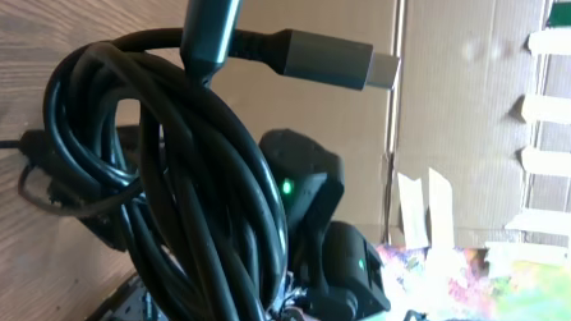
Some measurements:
> What is the true 3D distance from point 470,1 to point 567,246? Use mm. Reply in plain English.
~600 millimetres
> Can you tell how far point 350,97 is from the camera? Use mm. Reply in plain English.
Its depth is about 949 millimetres.
> From where this photo was taken, how far away is point 567,246? Use mm. Reply in plain English.
Around 983 millimetres.
